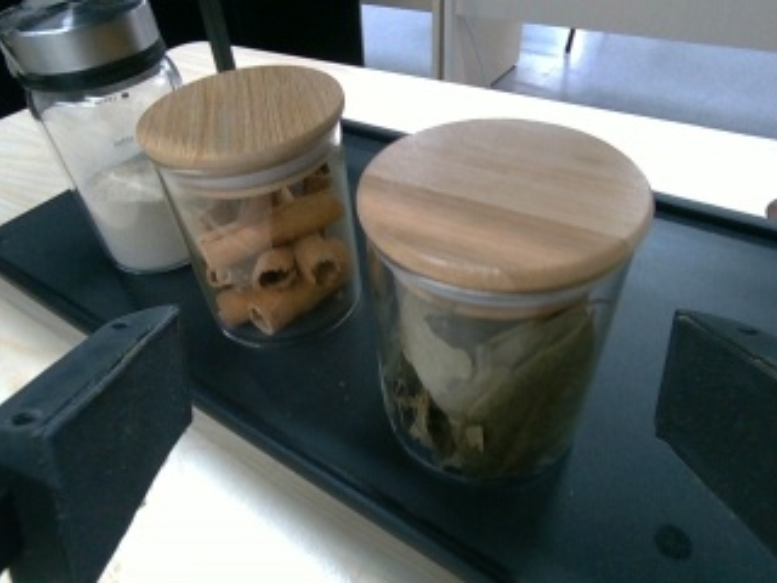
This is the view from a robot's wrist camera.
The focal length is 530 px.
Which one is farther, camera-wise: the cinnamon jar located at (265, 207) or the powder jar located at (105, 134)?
It's the powder jar.
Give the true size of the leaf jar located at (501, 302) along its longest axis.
Estimated 4.0 inches.
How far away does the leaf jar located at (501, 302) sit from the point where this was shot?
4.2 inches.
